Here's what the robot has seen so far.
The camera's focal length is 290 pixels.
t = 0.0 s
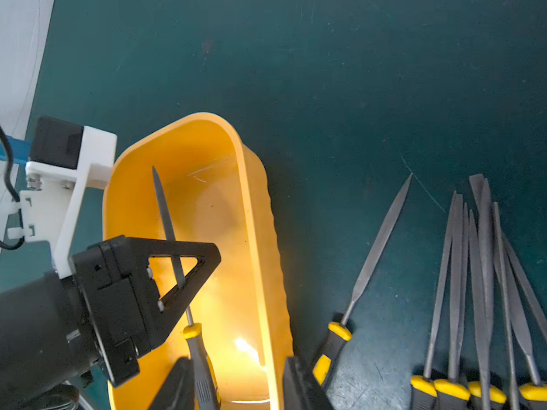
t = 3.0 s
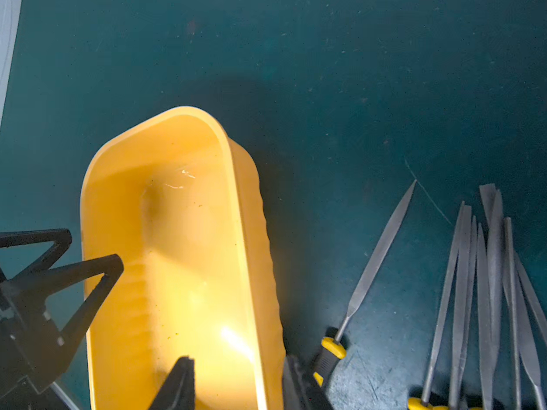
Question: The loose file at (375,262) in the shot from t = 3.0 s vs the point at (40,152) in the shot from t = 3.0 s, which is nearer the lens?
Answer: loose file at (375,262) in the shot from t = 3.0 s

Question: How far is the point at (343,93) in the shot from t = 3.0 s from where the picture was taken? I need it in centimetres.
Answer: 23.8

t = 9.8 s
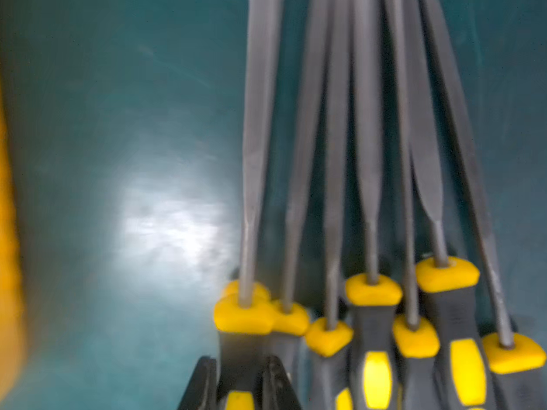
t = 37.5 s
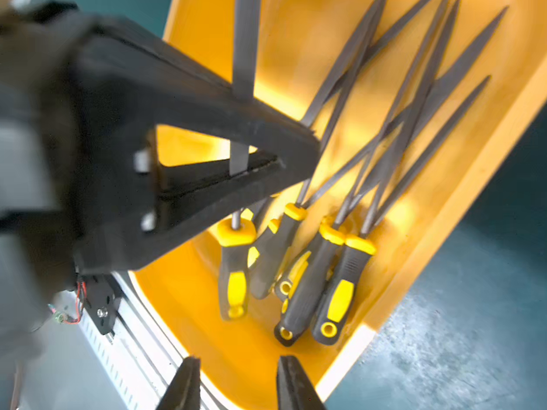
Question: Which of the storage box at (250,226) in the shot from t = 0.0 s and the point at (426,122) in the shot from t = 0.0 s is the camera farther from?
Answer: point at (426,122) in the shot from t = 0.0 s

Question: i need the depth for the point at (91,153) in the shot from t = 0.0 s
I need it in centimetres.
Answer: 15.5

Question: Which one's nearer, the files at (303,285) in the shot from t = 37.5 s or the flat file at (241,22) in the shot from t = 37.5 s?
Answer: flat file

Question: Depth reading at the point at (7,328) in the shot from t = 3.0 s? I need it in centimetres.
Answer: 14.0

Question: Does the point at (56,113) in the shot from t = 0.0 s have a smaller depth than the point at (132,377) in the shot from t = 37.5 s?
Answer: no

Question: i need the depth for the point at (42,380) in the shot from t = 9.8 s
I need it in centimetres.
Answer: 13.5

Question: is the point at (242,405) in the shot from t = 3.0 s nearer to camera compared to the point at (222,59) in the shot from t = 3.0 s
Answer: yes

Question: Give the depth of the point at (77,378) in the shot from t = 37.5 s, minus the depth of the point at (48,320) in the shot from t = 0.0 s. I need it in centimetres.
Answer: 22.8

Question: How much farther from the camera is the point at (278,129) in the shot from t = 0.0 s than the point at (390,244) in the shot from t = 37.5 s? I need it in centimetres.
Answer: 10.6

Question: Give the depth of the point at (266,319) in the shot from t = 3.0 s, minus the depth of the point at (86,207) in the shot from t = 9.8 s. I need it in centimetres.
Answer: 8.9

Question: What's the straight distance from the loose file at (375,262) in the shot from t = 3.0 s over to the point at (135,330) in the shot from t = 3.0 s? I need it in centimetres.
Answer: 22.1

